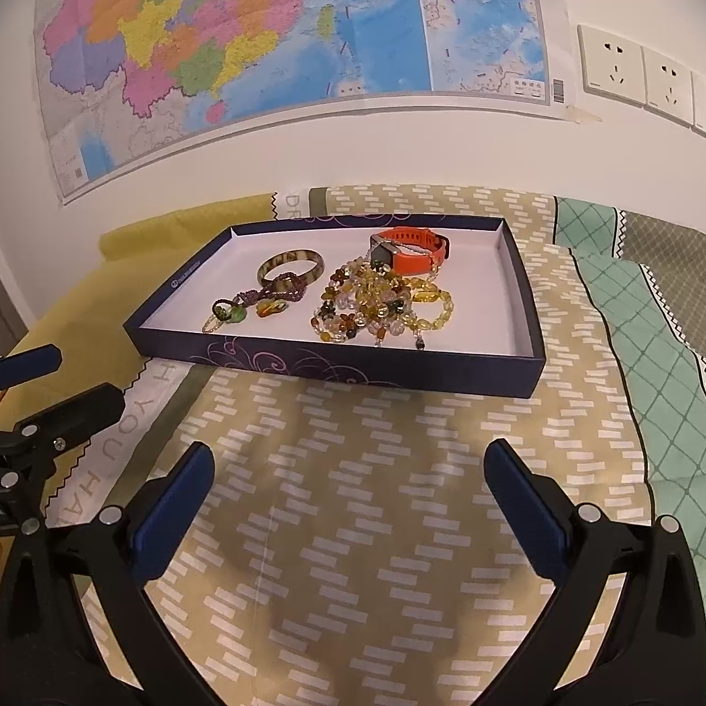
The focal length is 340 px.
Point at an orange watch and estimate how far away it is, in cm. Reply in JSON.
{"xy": [388, 246], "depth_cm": 26.4}
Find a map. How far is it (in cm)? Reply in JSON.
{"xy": [134, 99], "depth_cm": 33.1}
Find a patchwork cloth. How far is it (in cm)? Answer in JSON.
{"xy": [349, 560], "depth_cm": 12.0}
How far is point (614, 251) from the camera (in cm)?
29.5
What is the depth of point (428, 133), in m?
0.313
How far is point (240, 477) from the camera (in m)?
0.157
